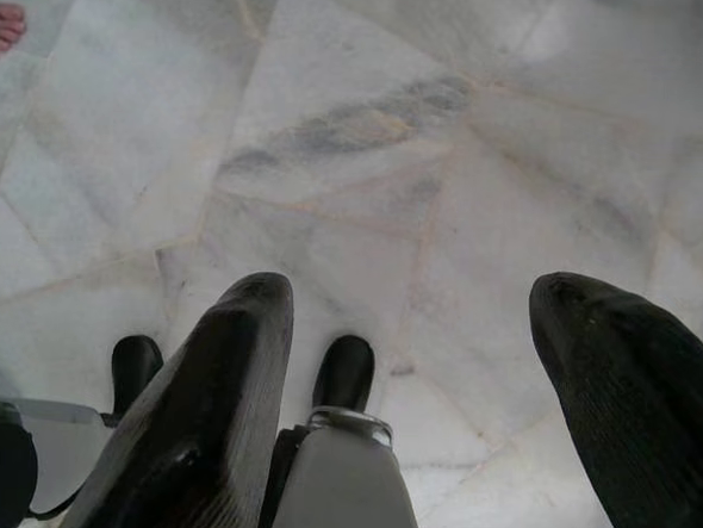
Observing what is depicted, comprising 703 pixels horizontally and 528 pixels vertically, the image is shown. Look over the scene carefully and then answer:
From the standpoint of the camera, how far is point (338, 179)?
2.274 ft

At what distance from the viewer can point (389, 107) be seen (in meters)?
0.704

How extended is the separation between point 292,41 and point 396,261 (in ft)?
1.216

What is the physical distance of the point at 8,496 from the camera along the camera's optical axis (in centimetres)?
30.1

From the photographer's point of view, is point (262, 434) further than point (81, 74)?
No

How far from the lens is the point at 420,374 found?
66.2 centimetres

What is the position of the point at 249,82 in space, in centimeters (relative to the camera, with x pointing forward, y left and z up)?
(71.7, 15.3, 27.2)

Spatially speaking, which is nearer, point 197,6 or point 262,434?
point 262,434

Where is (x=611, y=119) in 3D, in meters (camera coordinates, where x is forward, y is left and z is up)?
(0.697, -0.375, 0.208)

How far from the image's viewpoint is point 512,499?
651 mm

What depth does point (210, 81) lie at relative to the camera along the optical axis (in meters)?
0.720

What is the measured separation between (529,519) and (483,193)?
1.450 ft

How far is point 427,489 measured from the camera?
0.653 meters

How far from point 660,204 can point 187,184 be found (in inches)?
26.61

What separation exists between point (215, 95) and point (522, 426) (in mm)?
645

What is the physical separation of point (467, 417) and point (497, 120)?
1.377 feet

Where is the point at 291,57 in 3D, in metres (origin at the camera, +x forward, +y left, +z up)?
(0.720, 0.091, 0.311)

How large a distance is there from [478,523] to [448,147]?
1.692ft

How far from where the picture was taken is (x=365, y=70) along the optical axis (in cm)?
71.2

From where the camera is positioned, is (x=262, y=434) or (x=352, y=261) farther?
(x=352, y=261)

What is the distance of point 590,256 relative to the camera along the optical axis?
676mm
